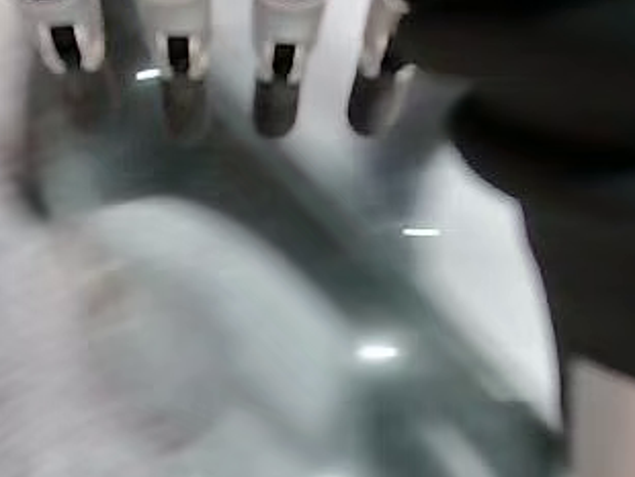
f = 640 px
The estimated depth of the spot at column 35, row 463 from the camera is 59.7 cm.
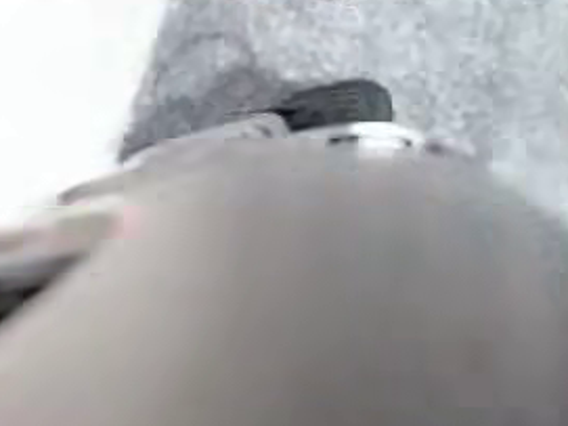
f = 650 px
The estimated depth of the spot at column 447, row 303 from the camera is 12.9 cm.
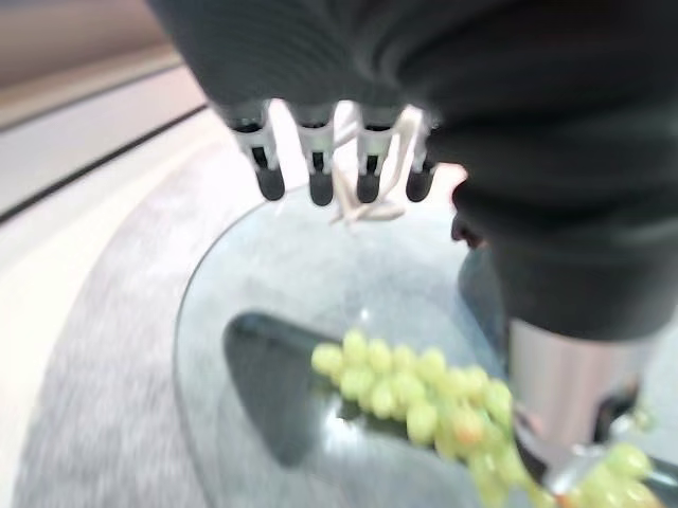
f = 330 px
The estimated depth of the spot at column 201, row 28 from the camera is 6.1 cm.
